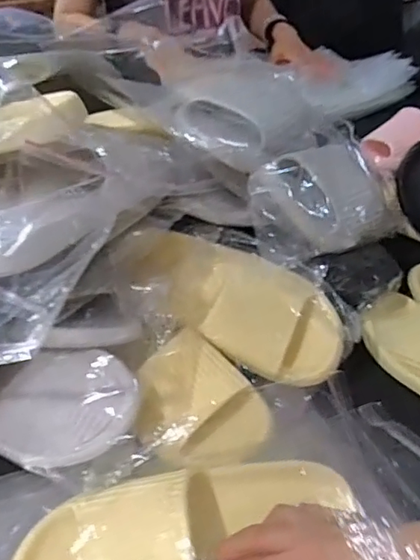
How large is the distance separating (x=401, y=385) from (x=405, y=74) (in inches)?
32.23

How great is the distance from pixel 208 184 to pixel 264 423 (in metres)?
0.232

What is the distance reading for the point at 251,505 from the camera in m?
0.436

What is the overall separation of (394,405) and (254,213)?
0.270m

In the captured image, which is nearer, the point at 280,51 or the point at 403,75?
the point at 403,75

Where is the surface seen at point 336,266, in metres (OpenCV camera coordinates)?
(0.133, -0.014, 0.574)

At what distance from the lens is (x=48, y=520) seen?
40.0cm

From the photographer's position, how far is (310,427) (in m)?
0.495

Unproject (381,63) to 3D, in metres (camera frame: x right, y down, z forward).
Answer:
(0.362, -0.456, 1.169)

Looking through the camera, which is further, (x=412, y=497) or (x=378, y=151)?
(x=378, y=151)

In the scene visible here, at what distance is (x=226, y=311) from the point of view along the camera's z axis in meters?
0.511

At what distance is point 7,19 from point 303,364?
16.56 inches

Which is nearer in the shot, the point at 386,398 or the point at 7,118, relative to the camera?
the point at 7,118

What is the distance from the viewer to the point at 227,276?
52.1 centimetres

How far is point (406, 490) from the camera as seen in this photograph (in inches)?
18.86

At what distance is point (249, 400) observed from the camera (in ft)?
1.614

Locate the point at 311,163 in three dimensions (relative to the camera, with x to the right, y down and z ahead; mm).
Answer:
(105, -120, 574)

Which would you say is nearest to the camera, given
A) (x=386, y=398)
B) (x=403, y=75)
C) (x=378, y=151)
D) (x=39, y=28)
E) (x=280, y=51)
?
(x=39, y=28)

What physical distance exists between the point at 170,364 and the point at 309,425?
0.457 feet

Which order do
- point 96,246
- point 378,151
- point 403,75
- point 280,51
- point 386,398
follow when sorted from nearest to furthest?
1. point 96,246
2. point 386,398
3. point 378,151
4. point 403,75
5. point 280,51

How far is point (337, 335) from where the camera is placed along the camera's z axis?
521 millimetres

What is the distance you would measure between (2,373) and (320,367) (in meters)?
0.286

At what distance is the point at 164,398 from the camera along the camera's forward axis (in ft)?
1.560
